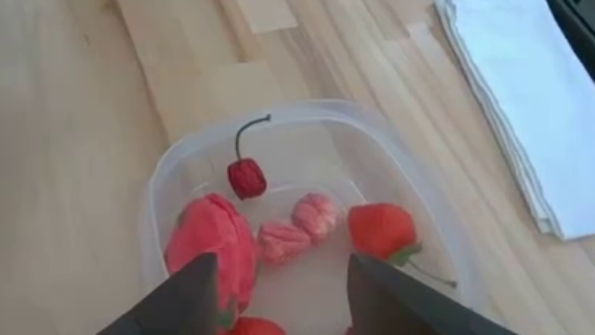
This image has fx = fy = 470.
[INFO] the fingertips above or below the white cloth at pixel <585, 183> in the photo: Below.
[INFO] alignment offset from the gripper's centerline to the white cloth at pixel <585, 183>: Right 25 centimetres, down 6 centimetres.
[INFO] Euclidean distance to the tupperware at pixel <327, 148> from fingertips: 23 centimetres.
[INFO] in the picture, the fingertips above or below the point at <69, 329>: Above.
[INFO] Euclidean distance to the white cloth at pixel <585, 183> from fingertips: 34 centimetres.
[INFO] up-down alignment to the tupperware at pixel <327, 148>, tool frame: Down 4 centimetres.
